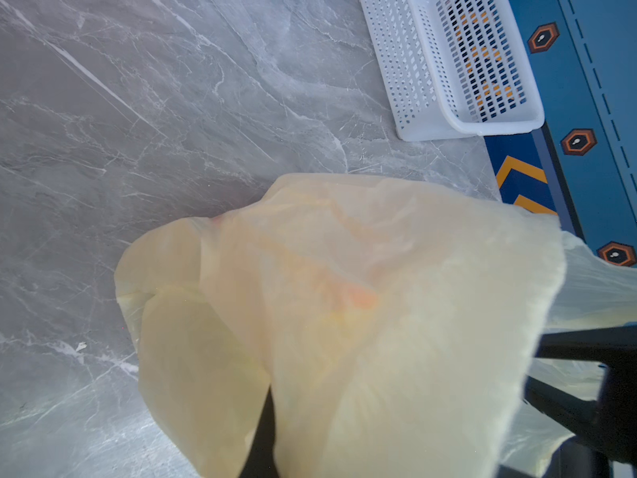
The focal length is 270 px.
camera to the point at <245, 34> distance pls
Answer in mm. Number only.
347
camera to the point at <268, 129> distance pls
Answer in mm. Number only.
342
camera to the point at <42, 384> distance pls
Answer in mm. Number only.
198
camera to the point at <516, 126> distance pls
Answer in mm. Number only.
435
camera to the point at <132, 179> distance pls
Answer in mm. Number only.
253
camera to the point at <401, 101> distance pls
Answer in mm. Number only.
432
